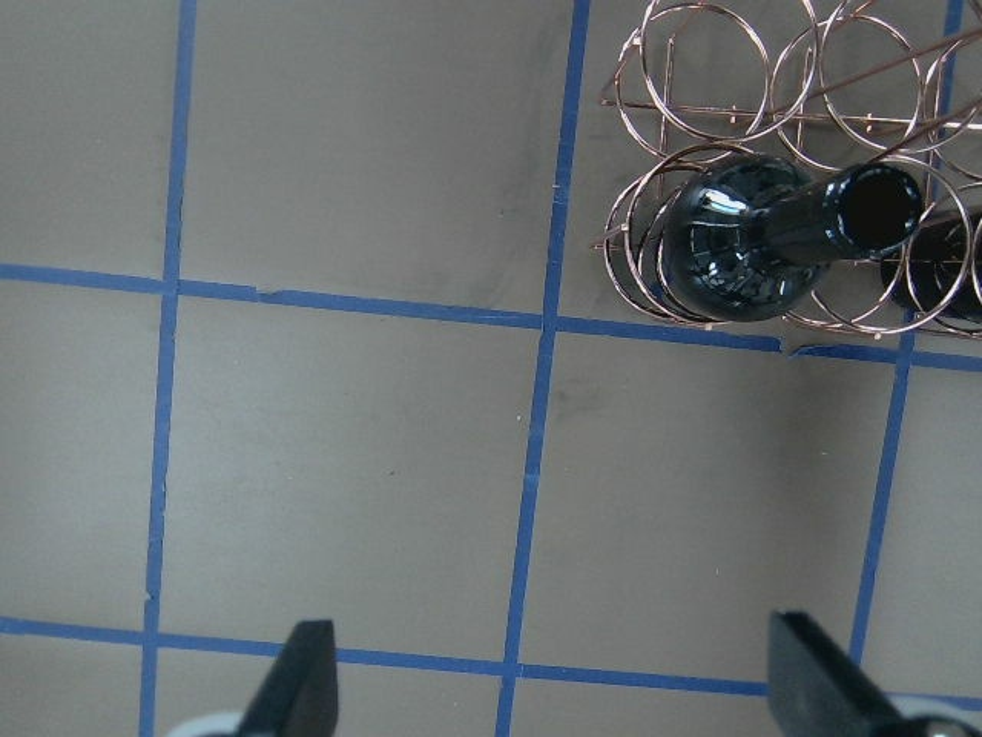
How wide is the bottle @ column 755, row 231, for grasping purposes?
About 5.9 centimeters
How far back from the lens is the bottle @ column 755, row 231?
About 26.9 centimeters
